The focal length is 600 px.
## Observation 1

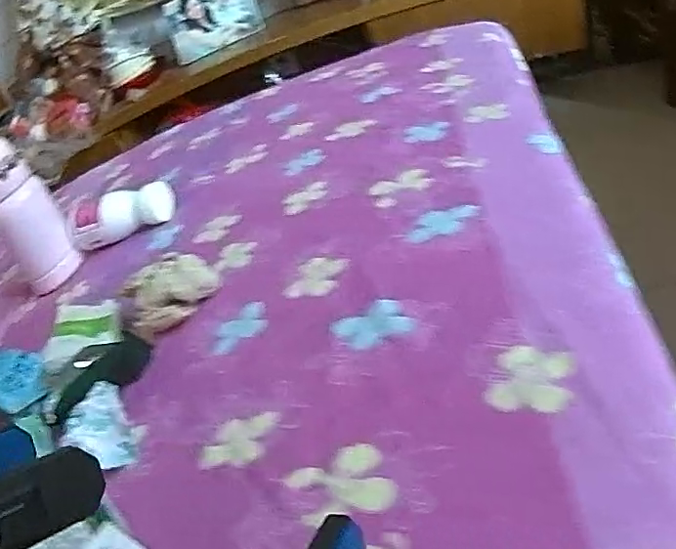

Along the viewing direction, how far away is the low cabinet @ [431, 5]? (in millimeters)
1373 millimetres
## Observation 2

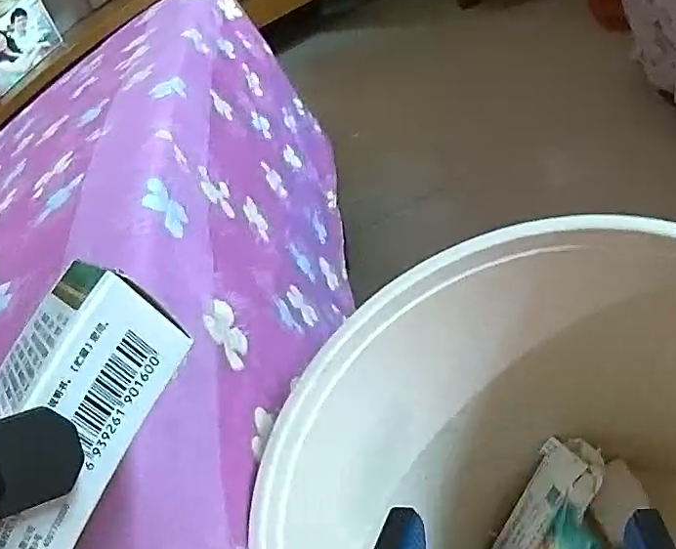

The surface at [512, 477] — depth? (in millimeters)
401 millimetres
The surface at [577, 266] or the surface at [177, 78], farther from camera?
The surface at [177, 78]
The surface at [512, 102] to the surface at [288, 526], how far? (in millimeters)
936 millimetres
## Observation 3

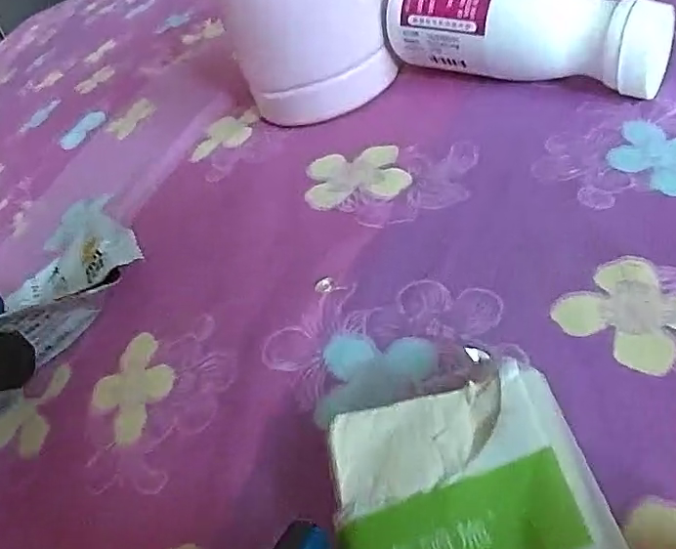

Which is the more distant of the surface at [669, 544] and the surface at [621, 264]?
The surface at [621, 264]
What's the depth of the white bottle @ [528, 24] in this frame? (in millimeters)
204 millimetres
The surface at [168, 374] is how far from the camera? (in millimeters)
193 millimetres
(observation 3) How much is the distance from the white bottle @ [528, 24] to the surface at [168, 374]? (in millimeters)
175 millimetres
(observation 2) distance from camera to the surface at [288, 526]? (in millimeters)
250 millimetres
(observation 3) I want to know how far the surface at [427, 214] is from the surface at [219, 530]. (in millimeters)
117 millimetres
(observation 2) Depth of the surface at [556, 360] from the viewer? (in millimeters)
335 millimetres
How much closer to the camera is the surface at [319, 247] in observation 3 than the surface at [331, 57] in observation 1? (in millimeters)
1366 millimetres
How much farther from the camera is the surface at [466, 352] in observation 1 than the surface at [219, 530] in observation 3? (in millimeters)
132 millimetres
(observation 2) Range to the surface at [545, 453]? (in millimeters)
391 millimetres
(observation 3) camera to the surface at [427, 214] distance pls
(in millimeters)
198 millimetres
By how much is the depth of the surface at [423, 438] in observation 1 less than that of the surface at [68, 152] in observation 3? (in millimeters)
113 millimetres
